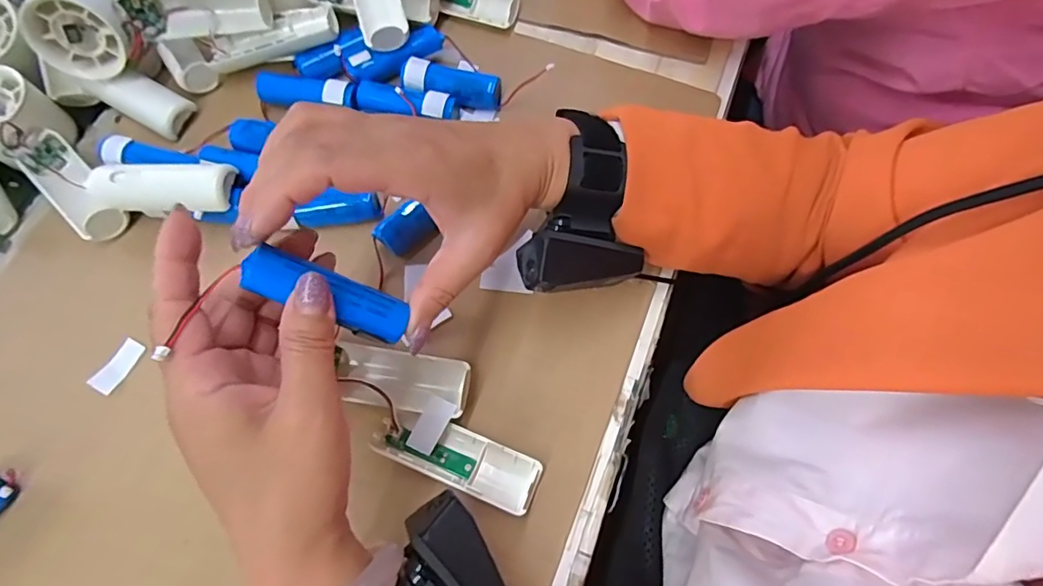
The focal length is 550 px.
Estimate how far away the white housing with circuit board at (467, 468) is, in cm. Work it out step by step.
Edge pixels: (383, 423), (535, 492)
Real span ≈ 9.6 cm
Span in the image = √((535 − 383)² + (492 − 423)²) = 167 px
Depth = focal length × real span ÷ span in the image = 550 × 9.6 ÷ 167 = 31.6 cm
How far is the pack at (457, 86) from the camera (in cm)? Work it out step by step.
Edge pixels: (400, 73), (501, 97)
Real span ≈ 7.6 cm
Span in the image = √((501 − 400)² + (97 − 73)²) = 104 px
Depth = focal length × real span ÷ span in the image = 550 × 7.6 ÷ 104 = 40.2 cm
